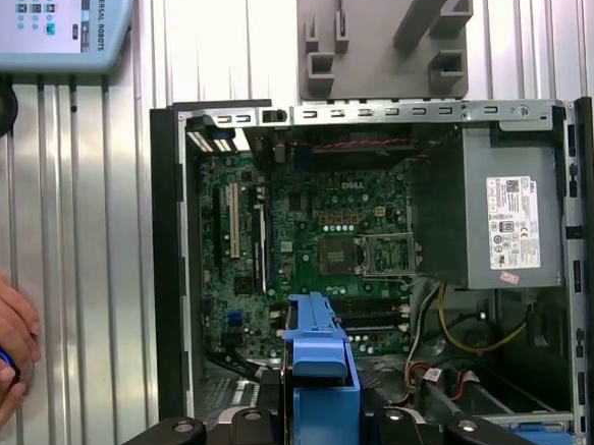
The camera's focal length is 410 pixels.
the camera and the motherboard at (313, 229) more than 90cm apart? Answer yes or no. no
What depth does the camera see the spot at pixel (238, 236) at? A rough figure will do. 47cm
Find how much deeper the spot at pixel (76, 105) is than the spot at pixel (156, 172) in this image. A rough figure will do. 18cm
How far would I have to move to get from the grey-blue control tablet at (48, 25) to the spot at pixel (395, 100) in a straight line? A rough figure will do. 42cm
